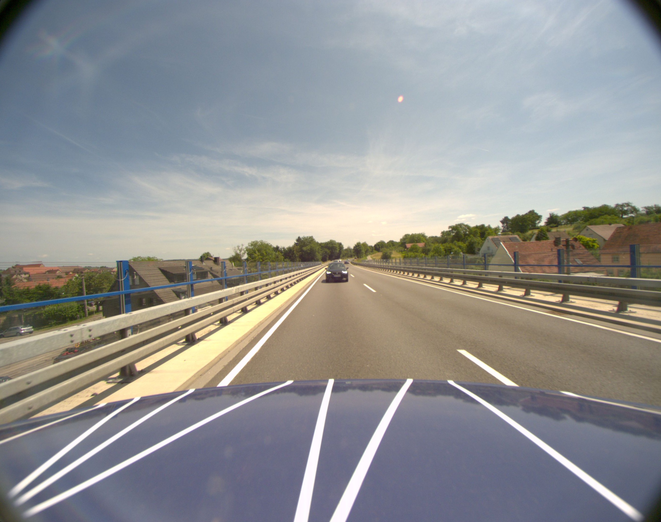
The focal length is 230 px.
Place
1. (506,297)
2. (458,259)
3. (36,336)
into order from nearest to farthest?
(506,297) < (36,336) < (458,259)

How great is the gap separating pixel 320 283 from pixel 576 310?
13.6 meters

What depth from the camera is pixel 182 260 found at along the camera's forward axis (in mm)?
38497

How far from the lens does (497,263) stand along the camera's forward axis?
44529mm

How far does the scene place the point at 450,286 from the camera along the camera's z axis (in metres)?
12.8

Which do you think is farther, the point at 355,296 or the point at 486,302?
the point at 355,296

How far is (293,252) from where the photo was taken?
7786cm

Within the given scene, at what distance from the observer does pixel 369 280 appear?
19.8 metres

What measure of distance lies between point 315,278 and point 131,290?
85.3ft

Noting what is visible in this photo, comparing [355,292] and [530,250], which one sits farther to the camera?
[530,250]

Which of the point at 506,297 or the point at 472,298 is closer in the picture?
the point at 506,297

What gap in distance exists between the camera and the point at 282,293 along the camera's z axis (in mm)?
12129

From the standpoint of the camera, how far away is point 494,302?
28.4 ft

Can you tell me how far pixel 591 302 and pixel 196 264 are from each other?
151ft

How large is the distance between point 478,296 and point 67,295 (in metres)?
72.7

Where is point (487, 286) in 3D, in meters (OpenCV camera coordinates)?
(6.64, 0.96, 9.88)

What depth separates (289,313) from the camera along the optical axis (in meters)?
7.83

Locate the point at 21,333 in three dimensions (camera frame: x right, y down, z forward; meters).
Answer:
(-51.57, 11.54, 38.51)

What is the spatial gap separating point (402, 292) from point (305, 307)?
5626 mm

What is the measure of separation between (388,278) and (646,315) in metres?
16.1

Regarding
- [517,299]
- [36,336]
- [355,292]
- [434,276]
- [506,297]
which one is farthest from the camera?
[36,336]

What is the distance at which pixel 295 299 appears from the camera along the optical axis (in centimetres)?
1091

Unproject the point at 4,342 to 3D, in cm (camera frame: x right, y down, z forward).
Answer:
(-4998, 1197, 3545)
